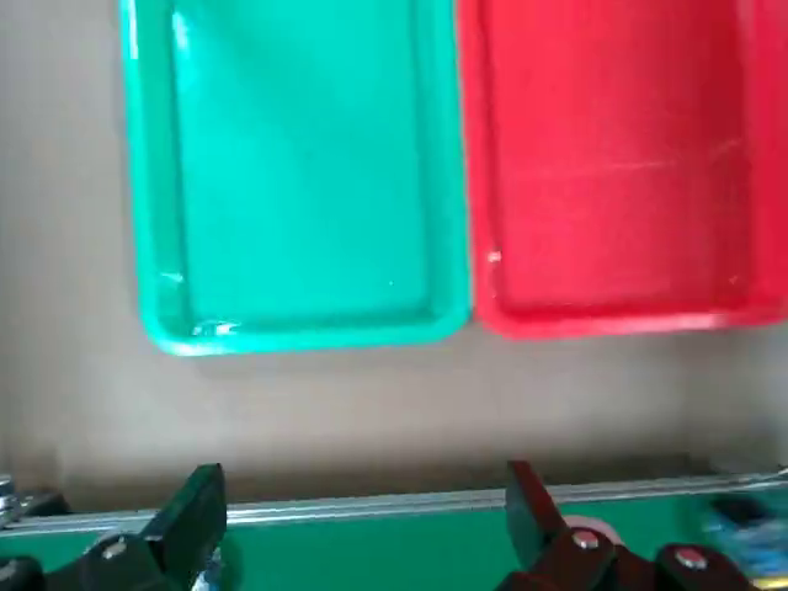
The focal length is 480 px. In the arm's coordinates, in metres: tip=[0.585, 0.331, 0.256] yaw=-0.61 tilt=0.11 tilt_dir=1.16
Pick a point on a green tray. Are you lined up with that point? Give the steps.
Green tray: pixel (297, 147)
Spot straight below the gripper: (393, 360)
Offset right in the picture ≈ -0.079 m
Offset up in the picture ≈ 0.181 m
Picture right, in the arm's axes = (cos(yaw), sin(yaw)) = (cos(-0.61), sin(-0.61)) = (0.820, -0.573)
Picture up, in the arm's axes = (-sin(yaw), cos(yaw)) = (0.573, 0.820)
Move = offset right × picture right + offset up × picture up = -0.079 × (0.820, -0.573) + 0.181 × (0.573, 0.820) = (0.039, 0.194) m
Target = tip + move = (0.585, 0.331) + (0.039, 0.194) = (0.624, 0.525) m
Length of the move = √(0.039² + 0.194²) = 0.198 m
Lined up (within 0.02 m)? 0.198 ≥ 0.02, so no
